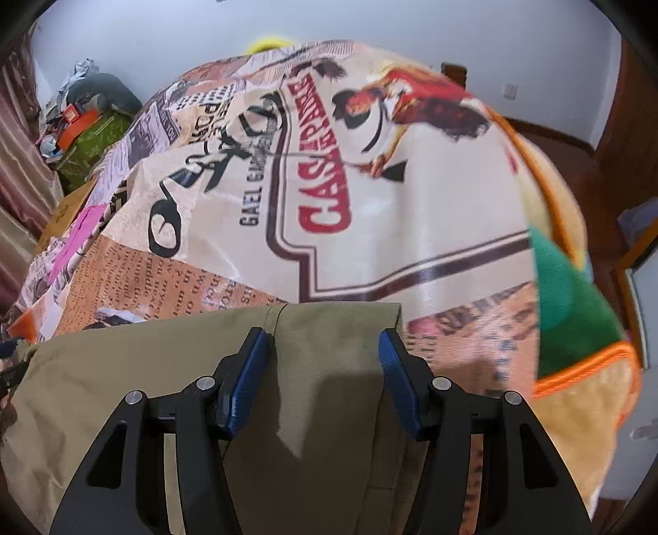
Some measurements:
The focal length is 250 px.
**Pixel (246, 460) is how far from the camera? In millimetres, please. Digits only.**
88

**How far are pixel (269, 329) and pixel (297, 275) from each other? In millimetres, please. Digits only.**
45

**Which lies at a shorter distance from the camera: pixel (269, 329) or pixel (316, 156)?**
pixel (269, 329)

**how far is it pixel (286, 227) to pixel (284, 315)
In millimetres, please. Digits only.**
68

